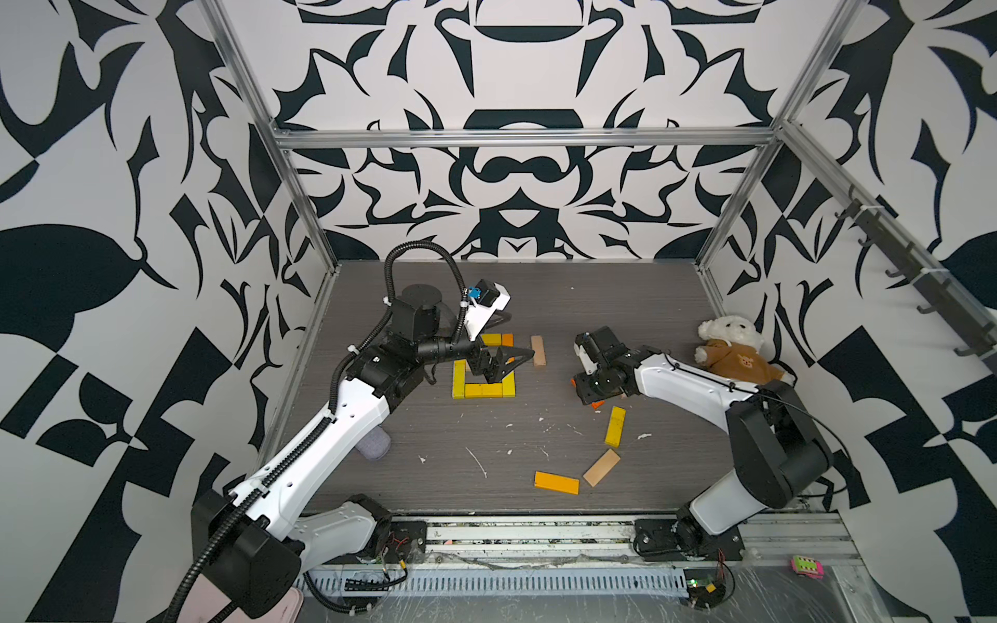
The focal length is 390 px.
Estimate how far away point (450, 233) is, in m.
1.20
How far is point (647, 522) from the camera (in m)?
0.78
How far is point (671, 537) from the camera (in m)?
0.76
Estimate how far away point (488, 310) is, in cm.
59.1
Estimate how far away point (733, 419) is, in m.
0.47
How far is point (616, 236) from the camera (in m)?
1.21
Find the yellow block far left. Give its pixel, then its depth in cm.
(458, 383), 94.3 cm
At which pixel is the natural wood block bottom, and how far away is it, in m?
(603, 466), 0.839 m
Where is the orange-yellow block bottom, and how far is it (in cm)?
(555, 483), 82.0 cm
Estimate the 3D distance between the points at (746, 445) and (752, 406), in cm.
4.7
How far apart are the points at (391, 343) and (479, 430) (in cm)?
42.7
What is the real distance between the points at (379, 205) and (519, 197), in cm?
39.5
